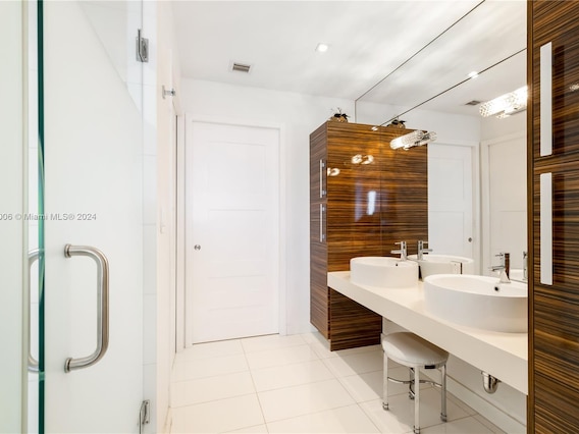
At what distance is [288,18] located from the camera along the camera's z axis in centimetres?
183

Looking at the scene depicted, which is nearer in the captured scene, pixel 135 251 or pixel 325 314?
pixel 135 251

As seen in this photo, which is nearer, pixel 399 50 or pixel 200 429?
pixel 200 429

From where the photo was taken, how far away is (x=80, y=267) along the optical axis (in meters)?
0.79

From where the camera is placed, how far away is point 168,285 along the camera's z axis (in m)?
1.87

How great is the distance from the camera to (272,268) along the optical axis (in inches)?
114

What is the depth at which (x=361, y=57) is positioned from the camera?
2.23 metres

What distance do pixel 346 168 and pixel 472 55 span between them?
1162 mm

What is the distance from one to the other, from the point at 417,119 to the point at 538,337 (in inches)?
69.8

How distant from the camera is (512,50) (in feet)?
4.80

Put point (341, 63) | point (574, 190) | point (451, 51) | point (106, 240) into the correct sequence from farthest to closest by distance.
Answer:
point (341, 63), point (451, 51), point (106, 240), point (574, 190)

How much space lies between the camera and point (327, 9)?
174cm

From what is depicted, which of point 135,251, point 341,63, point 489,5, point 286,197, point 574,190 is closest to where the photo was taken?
point 574,190

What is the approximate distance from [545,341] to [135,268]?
1483 mm

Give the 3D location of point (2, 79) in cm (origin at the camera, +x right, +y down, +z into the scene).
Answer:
(-42, -20, 42)

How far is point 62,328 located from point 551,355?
4.31 ft

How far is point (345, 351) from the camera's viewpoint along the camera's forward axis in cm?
252

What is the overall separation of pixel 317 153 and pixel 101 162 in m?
2.03

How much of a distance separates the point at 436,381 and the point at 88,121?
97.0 inches

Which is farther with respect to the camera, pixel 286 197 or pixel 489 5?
pixel 286 197

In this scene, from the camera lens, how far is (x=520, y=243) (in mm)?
1426

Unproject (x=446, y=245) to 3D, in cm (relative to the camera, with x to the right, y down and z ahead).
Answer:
(110, 20, 198)

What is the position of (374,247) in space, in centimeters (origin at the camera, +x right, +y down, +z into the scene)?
(78, 28, 260)
